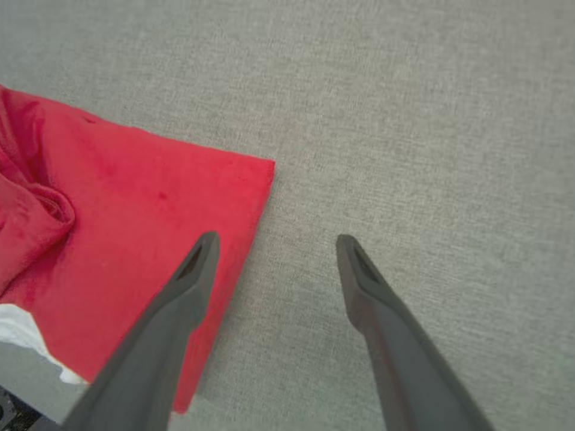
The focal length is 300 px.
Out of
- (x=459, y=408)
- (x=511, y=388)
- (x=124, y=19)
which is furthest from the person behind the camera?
(x=124, y=19)

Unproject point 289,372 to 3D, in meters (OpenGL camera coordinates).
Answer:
(0.001, -0.082, -0.154)

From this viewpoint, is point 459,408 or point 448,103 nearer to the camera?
point 459,408

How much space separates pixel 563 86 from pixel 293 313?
182 millimetres

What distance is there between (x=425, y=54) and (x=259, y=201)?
0.400 ft

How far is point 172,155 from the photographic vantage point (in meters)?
0.168

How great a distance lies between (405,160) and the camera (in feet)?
0.515

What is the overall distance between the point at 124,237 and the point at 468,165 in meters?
0.189

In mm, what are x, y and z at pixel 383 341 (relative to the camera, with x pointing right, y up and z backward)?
(22, -30, -71)

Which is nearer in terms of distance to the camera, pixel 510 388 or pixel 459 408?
pixel 459 408

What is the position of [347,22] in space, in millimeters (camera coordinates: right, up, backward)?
(35, 114, -174)

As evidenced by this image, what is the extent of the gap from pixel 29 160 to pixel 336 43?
0.642ft

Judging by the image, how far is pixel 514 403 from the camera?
138mm

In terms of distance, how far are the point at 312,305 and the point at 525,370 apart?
100mm

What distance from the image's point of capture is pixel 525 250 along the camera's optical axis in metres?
0.145

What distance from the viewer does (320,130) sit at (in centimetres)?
16.5

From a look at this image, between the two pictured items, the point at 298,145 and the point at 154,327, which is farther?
the point at 298,145

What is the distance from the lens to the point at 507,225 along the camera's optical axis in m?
0.147

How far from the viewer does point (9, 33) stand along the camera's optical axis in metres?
0.213

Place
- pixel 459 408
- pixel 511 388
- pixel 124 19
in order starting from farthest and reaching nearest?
pixel 124 19, pixel 511 388, pixel 459 408

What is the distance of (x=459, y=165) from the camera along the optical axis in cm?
15.4

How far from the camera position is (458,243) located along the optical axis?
149 mm

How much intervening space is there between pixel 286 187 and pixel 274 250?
36 mm
